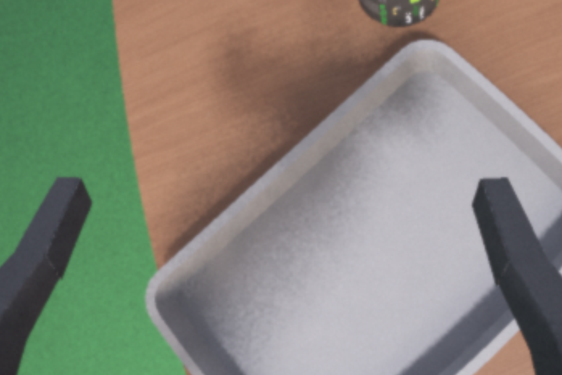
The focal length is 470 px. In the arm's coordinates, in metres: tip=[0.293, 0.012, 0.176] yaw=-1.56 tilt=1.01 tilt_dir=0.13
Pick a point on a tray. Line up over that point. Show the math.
Tray: pixel (369, 258)
Where the gripper would land if lowered vertically: (357, 248)
Gap right in the image ≈ 0.009 m
Gap up in the image ≈ -0.007 m
Image right, in the arm's axes = (cos(yaw), sin(yaw)) = (cos(-1.56), sin(-1.56)) = (0.011, -1.000)
Image up, in the arm's axes = (-sin(yaw), cos(yaw)) = (1.000, 0.011)
Move = gap right * image right + gap up * image up = 0.009 * (0.011, -1.000) + (-0.007) * (1.000, 0.011) = (-0.007, -0.009) m
New position = tip + move = (0.293, 0.012) + (-0.007, -0.009) = (0.286, 0.003) m
Length of the move = sqrt((-0.007)^2 + (-0.009)^2) = 0.011 m
Already lined up (within 0.02 m)? 0.011 < 0.02, so yes
